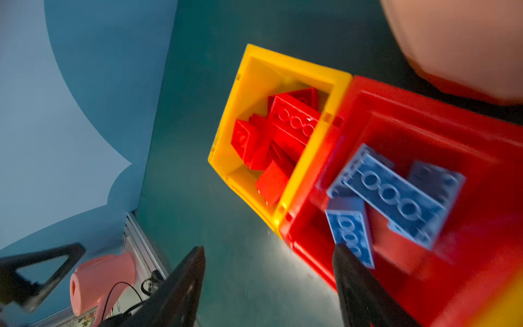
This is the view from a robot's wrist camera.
how much to nudge the hand left or right for the yellow bin at (284, 68)
No need to be exact. Tell me briefly. 24 millimetres right, roughly.
how much to nudge the hand left or right for the blue brick at (346, 212)
No need to be exact. Tell me briefly. 76 millimetres right, roughly.
In the gripper's frame of reference, is the yellow bin at (284, 68) up or down from the jaws' axis, and how much? No need to be exact. Tell me briefly. A correction of 75 millimetres up.
Give the depth of the yellow bin at (284, 68) relative to the camera. No need to be exact. Tell me briefly. Its depth is about 180 millimetres.
What distance separates the blue brick at (346, 212) from the camera? No need to be exact. Tell me briefly. It's 161 millimetres away.
